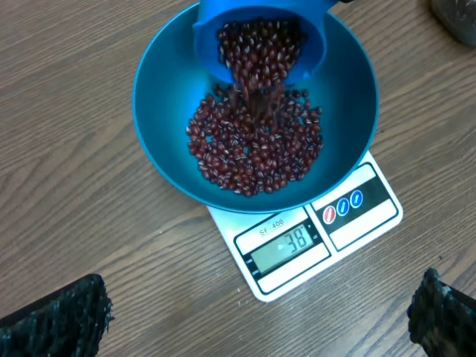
[INFO] forward gap from the gripper tips along the gripper's pointing direction to the scale at (286, 244): 15.3 centimeters
[INFO] forward gap from the gripper tips along the gripper's pointing direction to the blue bowl at (173, 80): 19.5 centimeters
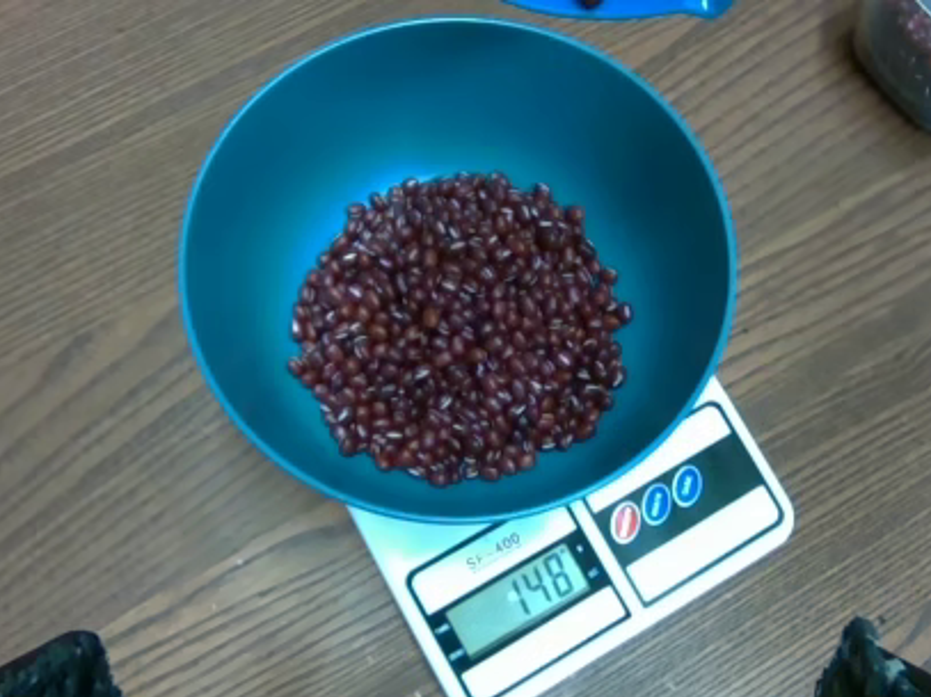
[INFO] forward gap from the gripper tips along the gripper's pointing direction to the round deep blue bowl at (433, 99): 22.4 centimeters
[INFO] forward gap from the gripper tips along the gripper's pointing direction to the scale at (524, 593): 15.1 centimeters
